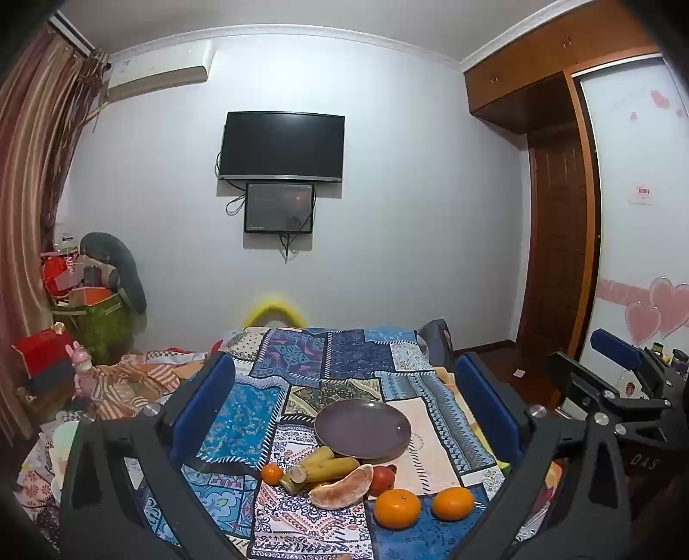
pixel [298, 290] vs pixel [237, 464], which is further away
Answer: pixel [298, 290]
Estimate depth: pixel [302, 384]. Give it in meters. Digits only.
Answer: 0.64
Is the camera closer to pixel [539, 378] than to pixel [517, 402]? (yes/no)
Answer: No
